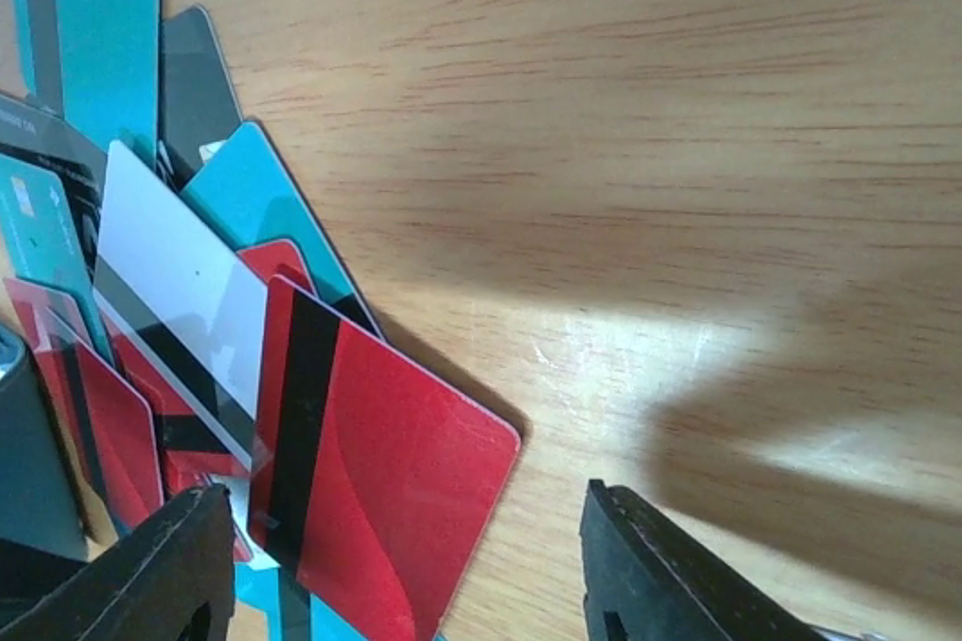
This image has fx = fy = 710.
[request] Given the teal card at (26,193), is the red card at (381,467) left or right of it in the image?
(a) left (b) right
[reply] (b)
[request] To put the red card at (381,467) at the teal card at (26,193), which way in the frame must it move? Select up or down.
(a) up (b) down
[reply] (a)
